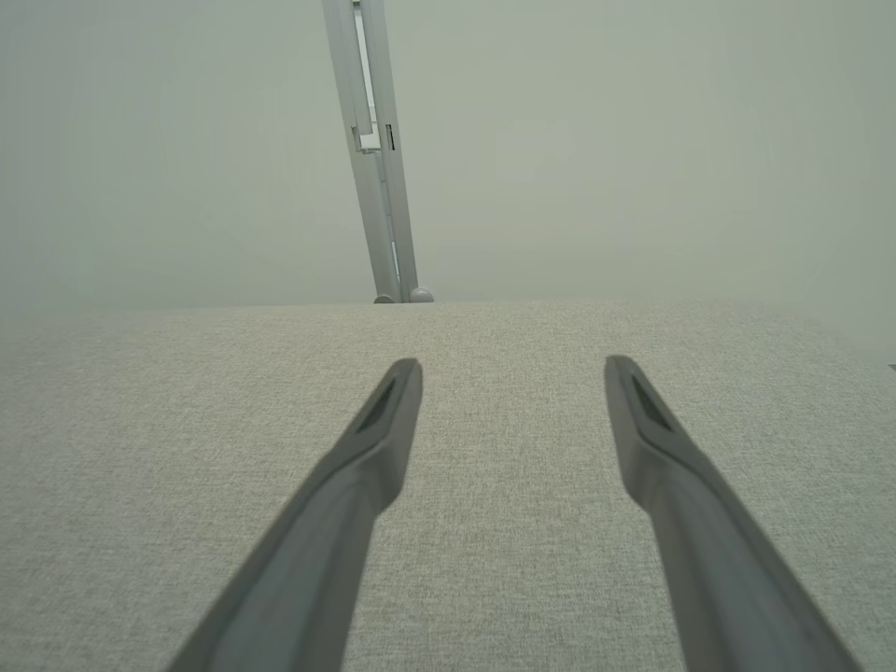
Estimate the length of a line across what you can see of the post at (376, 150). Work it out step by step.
Actual span ≈ 7.8 cm
Edges: (349, 155), (401, 147)
Apparent span = √((401 - 349)² + (155 - 147)²) = 53 px
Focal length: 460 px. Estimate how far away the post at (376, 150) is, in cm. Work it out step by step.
Distance = focal length · actual span / apparent span = 460 · 7.8 / 53 = 67.7 cm
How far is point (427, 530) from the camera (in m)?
0.23
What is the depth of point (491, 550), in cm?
22.3
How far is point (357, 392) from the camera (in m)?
0.33
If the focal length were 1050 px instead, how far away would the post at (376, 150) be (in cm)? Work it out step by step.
Distance = focal length · actual span / apparent span = 1050 · 7.8 / 53 = 154.5 cm
